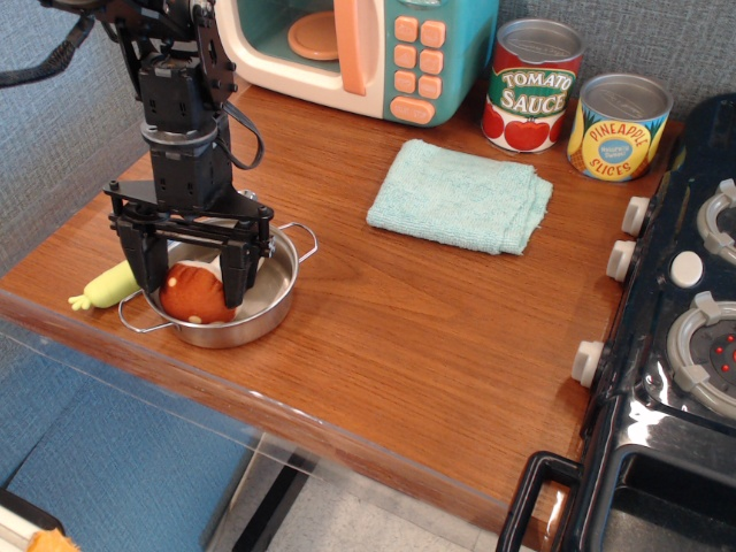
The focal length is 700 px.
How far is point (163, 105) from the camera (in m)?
0.360
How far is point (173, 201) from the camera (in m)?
0.393
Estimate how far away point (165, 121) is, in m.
0.365
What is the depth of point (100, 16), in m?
0.309
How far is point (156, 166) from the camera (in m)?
0.382
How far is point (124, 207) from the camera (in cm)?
41.3
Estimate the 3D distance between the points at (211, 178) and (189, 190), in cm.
1.6
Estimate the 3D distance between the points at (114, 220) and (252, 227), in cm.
8.8
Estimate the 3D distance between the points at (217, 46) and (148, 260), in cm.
14.0
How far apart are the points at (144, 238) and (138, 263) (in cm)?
1.7
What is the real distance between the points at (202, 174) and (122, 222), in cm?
6.2
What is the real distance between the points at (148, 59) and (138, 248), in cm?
11.2
